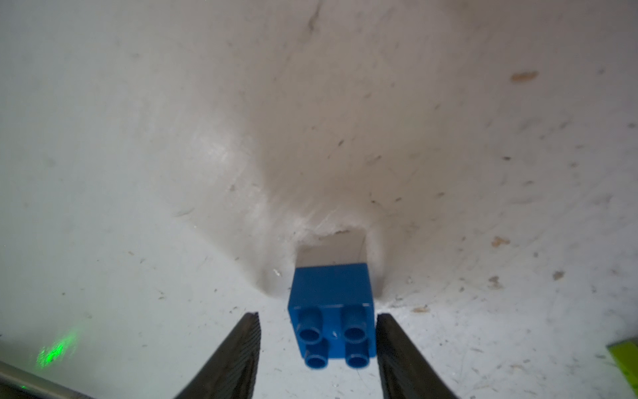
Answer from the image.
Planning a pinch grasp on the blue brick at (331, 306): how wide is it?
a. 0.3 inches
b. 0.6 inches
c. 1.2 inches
c.
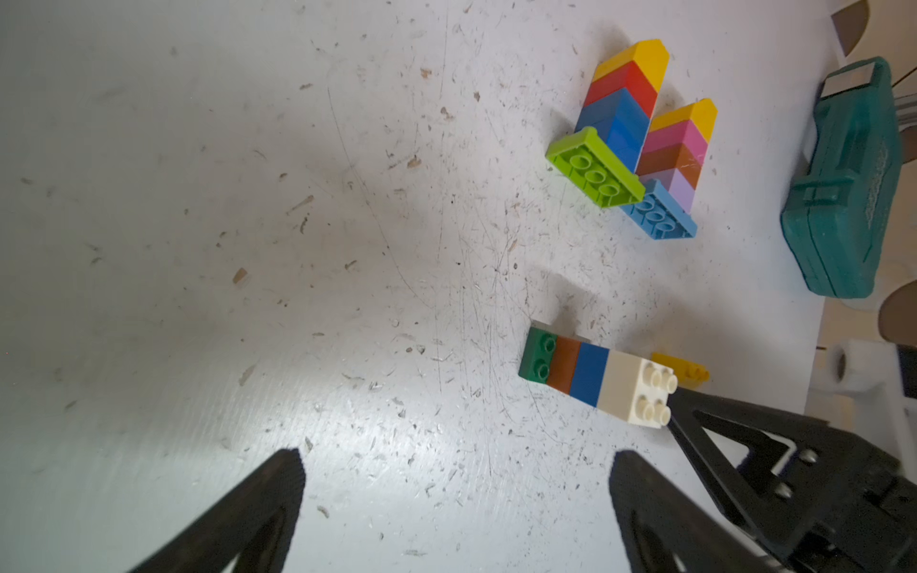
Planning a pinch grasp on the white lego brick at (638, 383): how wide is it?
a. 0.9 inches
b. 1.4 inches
b.
